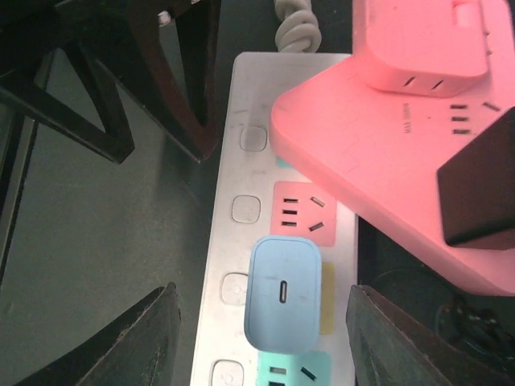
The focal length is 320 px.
- Sweeping a sheet leftward across the whole view, which ends up covered first: the pale blue charger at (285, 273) or the pink adapter?
- The pink adapter.
- If the hand sits mid-frame, which side of it, left or right, has more room to spare because of the pink adapter?
- Left.
- With y measured downward from the top of the image, whose center has the higher y number, the pale blue charger or the socket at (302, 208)?
- The pale blue charger.
